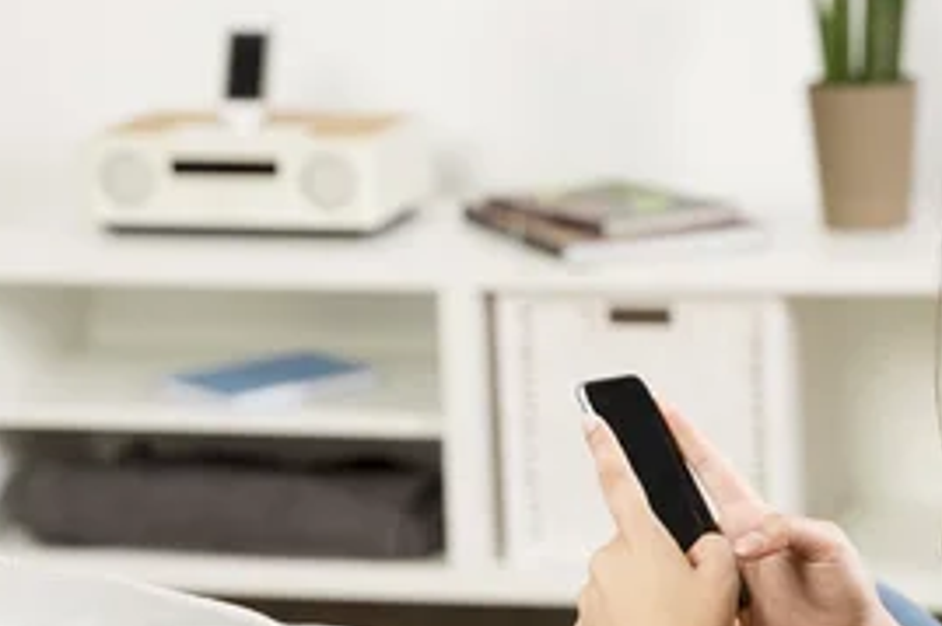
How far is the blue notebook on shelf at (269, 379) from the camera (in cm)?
386.3
